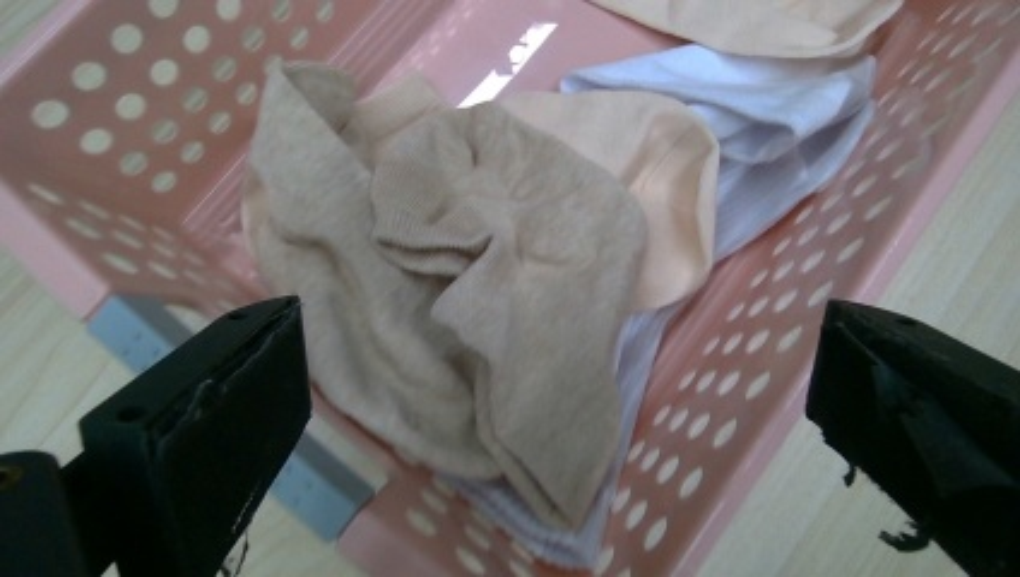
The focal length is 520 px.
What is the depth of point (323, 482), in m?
0.116
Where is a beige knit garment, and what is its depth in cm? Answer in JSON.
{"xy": [787, 30], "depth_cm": 20.7}
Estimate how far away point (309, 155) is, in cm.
16.0
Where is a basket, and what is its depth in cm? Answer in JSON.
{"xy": [133, 78], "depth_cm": 15.9}
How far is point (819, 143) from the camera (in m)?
0.188
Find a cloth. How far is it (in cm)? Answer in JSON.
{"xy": [448, 289], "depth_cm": 15.2}
